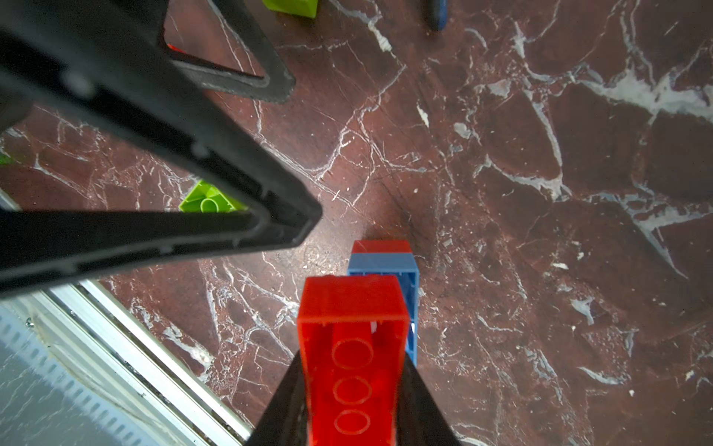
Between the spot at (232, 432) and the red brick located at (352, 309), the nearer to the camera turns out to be the red brick located at (352, 309).
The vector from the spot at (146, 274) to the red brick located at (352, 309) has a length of 23.5 centimeters.
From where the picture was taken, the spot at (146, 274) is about 22.1 centimeters away.
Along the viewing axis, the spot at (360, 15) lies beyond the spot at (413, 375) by 8.1 centimeters.
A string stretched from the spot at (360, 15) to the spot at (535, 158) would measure 14.6 centimeters.
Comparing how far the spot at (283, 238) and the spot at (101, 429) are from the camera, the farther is the spot at (101, 429).
